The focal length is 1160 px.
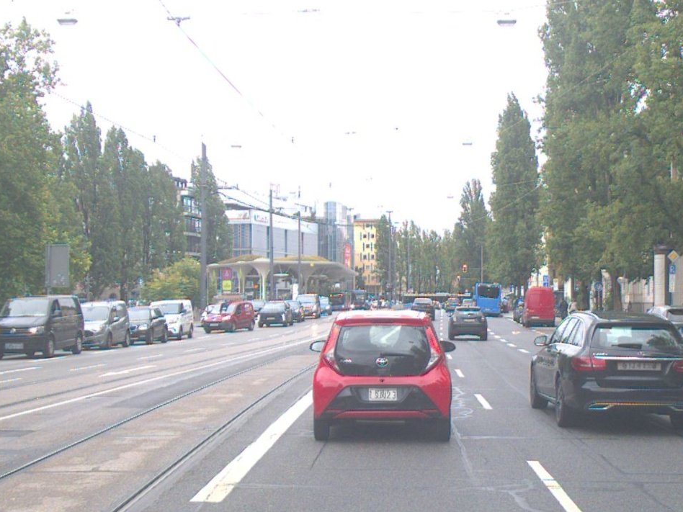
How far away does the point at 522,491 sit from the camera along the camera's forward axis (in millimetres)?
9663

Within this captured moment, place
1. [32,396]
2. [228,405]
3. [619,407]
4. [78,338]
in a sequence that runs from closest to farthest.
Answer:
[619,407], [228,405], [32,396], [78,338]

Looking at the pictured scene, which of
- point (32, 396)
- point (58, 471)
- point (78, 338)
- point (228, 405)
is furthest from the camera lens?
point (78, 338)

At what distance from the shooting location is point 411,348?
42.6 feet

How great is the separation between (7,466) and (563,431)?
6.64 meters

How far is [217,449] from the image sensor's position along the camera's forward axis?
498 inches

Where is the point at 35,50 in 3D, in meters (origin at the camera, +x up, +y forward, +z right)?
(12.16, 74.33, -18.97)

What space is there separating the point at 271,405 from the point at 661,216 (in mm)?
38047

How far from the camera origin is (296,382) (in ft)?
77.5

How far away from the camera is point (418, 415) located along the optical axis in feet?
41.8

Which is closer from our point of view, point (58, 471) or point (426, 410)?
point (58, 471)

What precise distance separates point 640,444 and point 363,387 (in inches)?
129

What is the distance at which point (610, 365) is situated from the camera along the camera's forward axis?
44.9 ft

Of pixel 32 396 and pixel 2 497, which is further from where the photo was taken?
pixel 32 396

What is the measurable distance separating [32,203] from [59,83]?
769cm

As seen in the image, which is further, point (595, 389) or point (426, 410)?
point (595, 389)

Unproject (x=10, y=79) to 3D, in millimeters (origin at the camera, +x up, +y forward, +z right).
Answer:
(10031, 71473, -19768)

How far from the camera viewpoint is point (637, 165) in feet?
168

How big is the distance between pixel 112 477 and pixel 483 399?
389 inches

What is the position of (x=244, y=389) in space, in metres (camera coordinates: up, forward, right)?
(-2.35, 21.39, -1.77)

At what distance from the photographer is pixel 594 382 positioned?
13768 mm

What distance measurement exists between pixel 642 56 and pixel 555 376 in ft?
113

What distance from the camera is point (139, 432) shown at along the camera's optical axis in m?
14.4
